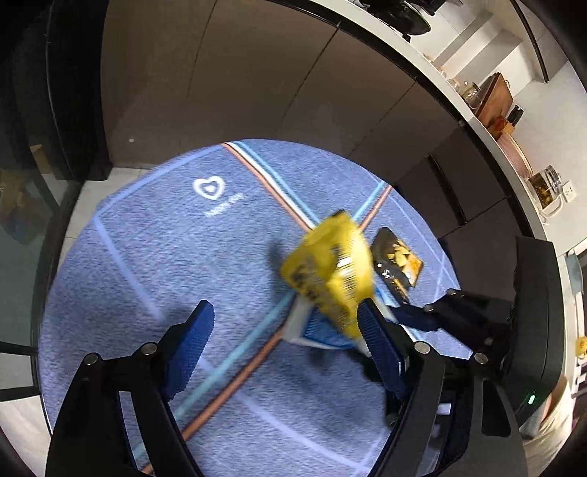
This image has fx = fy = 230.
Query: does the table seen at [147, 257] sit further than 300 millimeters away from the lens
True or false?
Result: false
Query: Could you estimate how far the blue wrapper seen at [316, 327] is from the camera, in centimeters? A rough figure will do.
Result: 16 centimeters
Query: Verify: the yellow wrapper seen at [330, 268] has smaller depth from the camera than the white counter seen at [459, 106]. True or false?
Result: true
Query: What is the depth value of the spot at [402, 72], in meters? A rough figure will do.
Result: 0.46 meters
